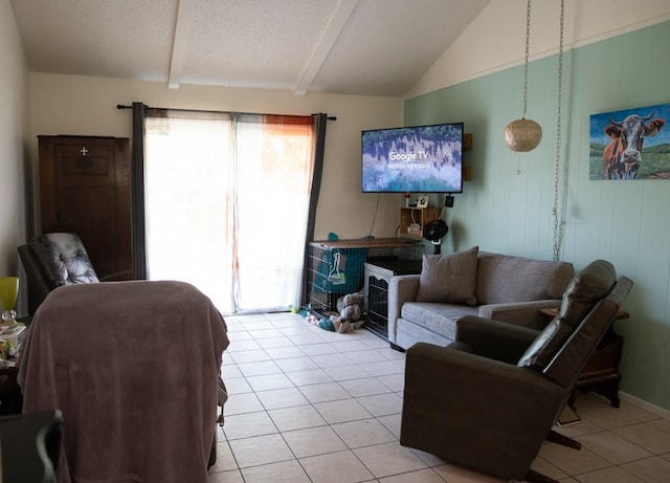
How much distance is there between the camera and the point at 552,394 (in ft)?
7.79

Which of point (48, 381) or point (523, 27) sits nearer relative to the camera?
point (48, 381)

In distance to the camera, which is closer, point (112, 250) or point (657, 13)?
point (657, 13)

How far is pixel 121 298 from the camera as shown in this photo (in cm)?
201

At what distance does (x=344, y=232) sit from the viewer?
20.0 feet

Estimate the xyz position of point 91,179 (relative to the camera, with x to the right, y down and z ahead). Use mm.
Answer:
(-2106, -535, 4676)

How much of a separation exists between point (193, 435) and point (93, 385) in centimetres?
42

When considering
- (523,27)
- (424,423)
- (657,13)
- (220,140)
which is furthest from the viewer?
(220,140)

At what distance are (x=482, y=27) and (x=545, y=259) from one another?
2.13 m

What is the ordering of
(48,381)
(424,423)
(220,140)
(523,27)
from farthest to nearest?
(220,140)
(523,27)
(424,423)
(48,381)

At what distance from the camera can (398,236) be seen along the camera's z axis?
6277mm

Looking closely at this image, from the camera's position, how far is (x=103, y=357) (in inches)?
78.2

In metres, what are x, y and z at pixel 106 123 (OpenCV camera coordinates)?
(-2.18, -1.13, 5.14)

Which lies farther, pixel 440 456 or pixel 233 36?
pixel 233 36

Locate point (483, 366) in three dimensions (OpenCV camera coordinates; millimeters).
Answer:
(688, 578, 2508)

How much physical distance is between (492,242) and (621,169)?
1428 mm

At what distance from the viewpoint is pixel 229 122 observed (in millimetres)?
5500

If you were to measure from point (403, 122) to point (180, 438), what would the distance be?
4832 mm

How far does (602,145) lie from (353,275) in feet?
8.93

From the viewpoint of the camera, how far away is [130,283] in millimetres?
2070

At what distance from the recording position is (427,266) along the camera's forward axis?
444 centimetres

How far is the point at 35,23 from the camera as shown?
4.26 meters

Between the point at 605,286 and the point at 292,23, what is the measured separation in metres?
3.37
